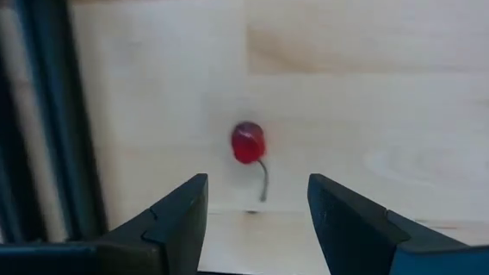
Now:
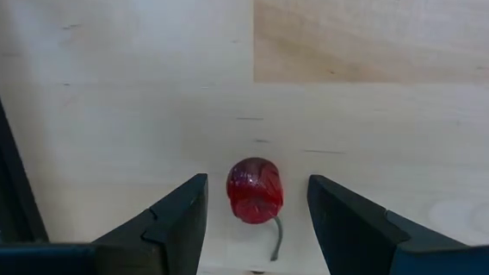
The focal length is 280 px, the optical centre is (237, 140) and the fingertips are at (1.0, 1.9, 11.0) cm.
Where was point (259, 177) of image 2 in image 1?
[250, 136]
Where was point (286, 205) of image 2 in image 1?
[269, 154]
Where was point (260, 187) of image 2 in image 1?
[251, 142]
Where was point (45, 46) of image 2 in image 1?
[117, 56]
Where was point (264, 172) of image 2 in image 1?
[254, 132]
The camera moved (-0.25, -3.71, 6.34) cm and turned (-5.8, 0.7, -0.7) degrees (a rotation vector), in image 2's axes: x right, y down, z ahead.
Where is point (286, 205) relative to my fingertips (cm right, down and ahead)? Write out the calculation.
Same point in image 1: (269, 154)
Lens distortion: small
Without the rotation = (269, 154) rotated by (5.8, -0.7, 0.7) degrees = (266, 126)
Shift in y = 126 - 205 = -79 px
Pixels from centre = 126 - 140 = -14 px
Depth = (focal length × move down - pixels from centre × move ahead) / shift = (280 × (-3.71) - (-14) × 6.34) / (-79) = (-1038.8 - (-88.76)) / (-79) = -950.04 / (-79) = 12.0 cm
Right of the camera = (x - centre x) × depth / focal length = (286 - 237) × 12.0 / 280 = 2.1 cm
Down from the camera = (y - centre y) × depth / focal length = (205 - 140) × 12.0 / 280 = 2.8 cm
Offset = (right, down, depth) - fingertips = (2.1, 2.8, 12.0) - (1.0, 1.9, 11.0) = (1.1, 0.9, 1.0) cm
Would closing now pinch that exact spot? maybe
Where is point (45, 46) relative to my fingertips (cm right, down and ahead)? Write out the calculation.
Same point in image 1: (117, 56)
Lens distortion: small
Without the rotation = (117, 56) rotated by (5.8, -0.7, 0.7) degrees = (110, 22)
Shift in x = 110 - 45 = 65 px
Pixels from centre = 110 - 237 = -127 px
Depth = (focal length × move right - pixels from centre × move ahead) / shift = (280 × (-0.25) - (-127) × 6.34) / 65 = (-70 - (-805.18)) / 65 = 735.18 / 65 = 11.3 cm
Right of the camera ≈ -7.9 cm
Down from the camera ≈ -3.9 cm
Offset = (right, down, depth) - fingertips = (-7.9, -3.9, 11.3) - (1.0, 1.9, 11.0) = (-8.9, -5.8, 0.3) cm
Would closing now pinch that exact spot? no
